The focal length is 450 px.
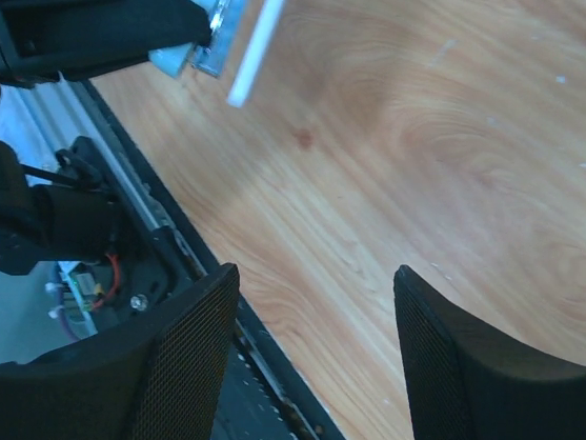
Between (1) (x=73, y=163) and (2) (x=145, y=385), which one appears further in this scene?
(1) (x=73, y=163)

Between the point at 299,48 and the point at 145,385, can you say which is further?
the point at 299,48

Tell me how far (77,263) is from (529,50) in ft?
1.416

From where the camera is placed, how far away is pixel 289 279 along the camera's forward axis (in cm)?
31.4

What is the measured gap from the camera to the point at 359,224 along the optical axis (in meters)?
0.286

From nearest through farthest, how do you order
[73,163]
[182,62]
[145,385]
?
[145,385] → [182,62] → [73,163]

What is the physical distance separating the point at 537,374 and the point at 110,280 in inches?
15.81

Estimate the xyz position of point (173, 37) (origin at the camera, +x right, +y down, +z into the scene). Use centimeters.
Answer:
(-5.3, -8.1, 20.5)

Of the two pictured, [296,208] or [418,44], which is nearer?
[418,44]

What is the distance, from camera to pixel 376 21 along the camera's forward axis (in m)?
0.290

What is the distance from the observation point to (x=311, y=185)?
309 millimetres

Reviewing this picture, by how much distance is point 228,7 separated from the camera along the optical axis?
212mm

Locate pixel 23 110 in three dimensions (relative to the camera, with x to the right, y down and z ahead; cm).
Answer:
(-30.9, -12.7, 54.6)

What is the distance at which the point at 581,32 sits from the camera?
0.219 metres

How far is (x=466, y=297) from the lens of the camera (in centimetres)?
24.3

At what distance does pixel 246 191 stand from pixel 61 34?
0.169 metres

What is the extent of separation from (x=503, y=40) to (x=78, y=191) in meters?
0.340

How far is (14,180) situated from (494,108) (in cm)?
31.6

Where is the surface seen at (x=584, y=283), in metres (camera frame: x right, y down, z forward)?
(0.144, 0.031, 0.210)

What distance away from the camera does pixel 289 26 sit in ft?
1.087

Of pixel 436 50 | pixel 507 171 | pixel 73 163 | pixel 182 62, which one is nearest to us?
pixel 182 62

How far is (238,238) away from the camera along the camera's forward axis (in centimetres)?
34.3

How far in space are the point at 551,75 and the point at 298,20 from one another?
18.0 cm
